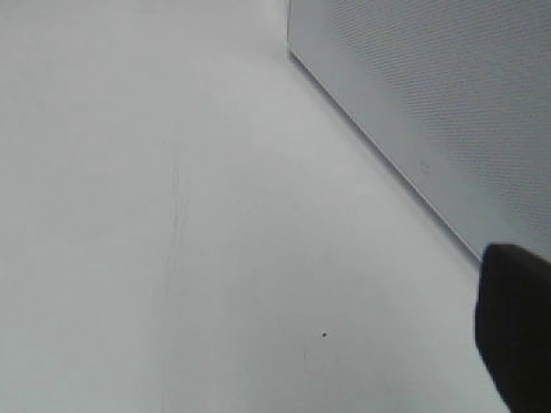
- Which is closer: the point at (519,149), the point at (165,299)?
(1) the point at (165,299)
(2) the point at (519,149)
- 2
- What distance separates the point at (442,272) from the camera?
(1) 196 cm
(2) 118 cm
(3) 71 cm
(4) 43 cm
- 4
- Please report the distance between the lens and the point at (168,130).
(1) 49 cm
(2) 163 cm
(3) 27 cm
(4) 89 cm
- 1
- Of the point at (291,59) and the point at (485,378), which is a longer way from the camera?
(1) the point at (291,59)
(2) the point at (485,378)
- 1
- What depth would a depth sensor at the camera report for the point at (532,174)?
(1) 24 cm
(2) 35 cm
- 2
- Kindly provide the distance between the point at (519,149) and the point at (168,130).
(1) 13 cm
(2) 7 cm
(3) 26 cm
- 3
